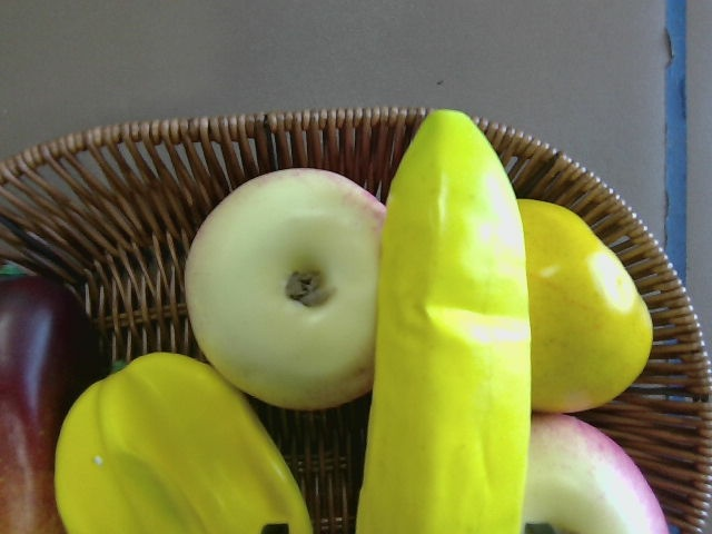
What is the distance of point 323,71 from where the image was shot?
233mm

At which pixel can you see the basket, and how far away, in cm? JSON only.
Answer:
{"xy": [135, 189], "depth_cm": 20.2}

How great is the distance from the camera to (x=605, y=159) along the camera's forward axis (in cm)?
23.4

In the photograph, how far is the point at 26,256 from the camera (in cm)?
19.8

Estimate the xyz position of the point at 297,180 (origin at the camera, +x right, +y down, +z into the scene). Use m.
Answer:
(-0.018, -0.026, 0.157)

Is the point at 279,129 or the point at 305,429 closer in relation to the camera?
the point at 279,129

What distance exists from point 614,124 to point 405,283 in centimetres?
16.9

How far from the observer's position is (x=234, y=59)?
232mm

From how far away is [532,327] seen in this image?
0.15 metres

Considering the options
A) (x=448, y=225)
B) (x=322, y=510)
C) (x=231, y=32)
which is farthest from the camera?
(x=231, y=32)

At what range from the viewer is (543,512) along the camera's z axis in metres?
0.14

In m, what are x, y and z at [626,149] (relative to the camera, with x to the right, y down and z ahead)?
(0.123, -0.053, 0.235)

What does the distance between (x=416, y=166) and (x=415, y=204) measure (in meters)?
0.01

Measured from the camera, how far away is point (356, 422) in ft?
0.70

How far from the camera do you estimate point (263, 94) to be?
232 mm

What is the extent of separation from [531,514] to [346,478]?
0.09 meters

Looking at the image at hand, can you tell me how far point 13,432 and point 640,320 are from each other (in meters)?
0.19

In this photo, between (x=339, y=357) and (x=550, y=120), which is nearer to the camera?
(x=339, y=357)
